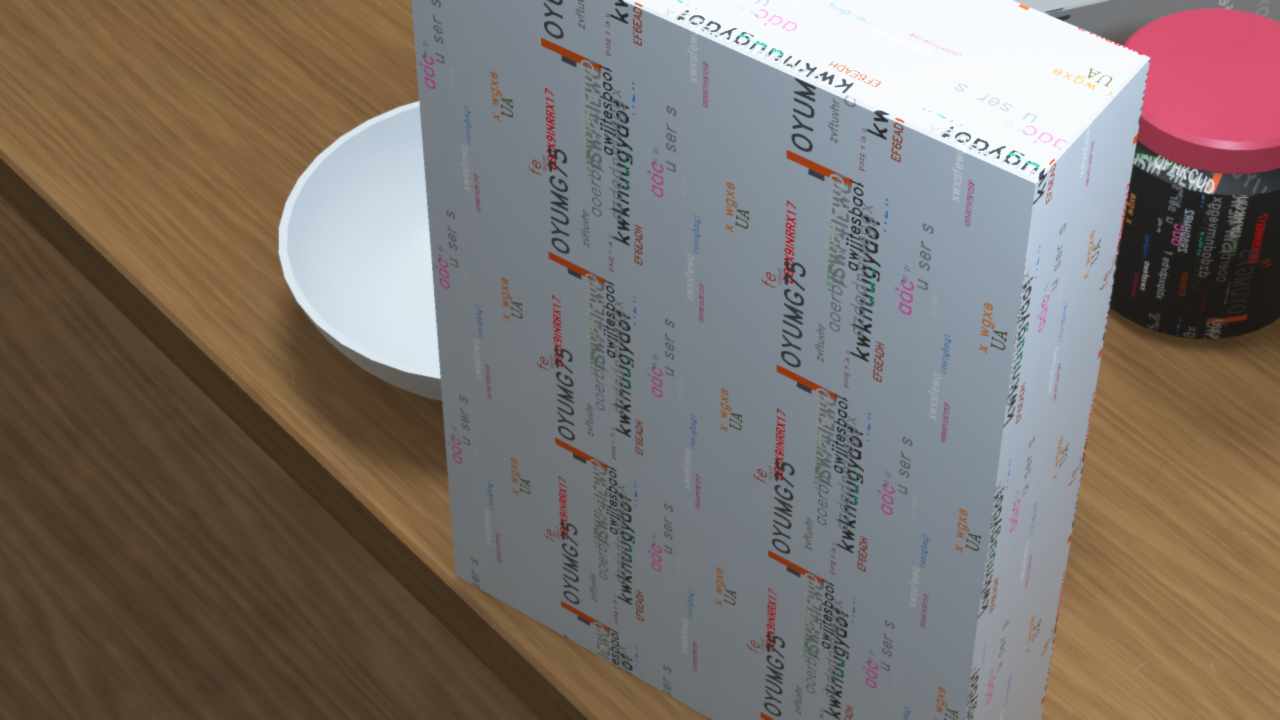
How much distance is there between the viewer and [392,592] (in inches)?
83.24

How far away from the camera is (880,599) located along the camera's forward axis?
81.6 cm

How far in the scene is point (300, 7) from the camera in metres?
1.17

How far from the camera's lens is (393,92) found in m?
1.14

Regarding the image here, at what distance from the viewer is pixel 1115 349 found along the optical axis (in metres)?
1.03

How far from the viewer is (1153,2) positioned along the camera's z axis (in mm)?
1128

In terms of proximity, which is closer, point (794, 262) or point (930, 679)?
point (794, 262)

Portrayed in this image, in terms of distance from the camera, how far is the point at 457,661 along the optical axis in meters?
2.07

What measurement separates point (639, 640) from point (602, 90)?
8.96 inches

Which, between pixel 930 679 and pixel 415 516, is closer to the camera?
pixel 930 679

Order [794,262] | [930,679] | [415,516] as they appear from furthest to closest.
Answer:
[415,516]
[930,679]
[794,262]

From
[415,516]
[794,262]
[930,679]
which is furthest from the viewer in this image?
[415,516]

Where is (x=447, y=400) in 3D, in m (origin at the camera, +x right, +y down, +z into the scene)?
(-0.061, 0.013, 0.891)

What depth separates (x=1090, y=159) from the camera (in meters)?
0.70

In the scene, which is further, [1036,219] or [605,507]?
[605,507]

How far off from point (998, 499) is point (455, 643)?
4.434 ft

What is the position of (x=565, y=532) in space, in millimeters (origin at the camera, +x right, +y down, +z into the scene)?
(-24, 55, 897)

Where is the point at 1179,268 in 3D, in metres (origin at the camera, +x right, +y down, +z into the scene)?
(0.194, -0.033, 1.005)

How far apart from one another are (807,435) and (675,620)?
12.3cm

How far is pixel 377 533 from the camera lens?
38.75 inches

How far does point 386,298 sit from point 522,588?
0.16m

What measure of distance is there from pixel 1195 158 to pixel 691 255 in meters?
0.27

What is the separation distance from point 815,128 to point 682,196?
6.0 cm
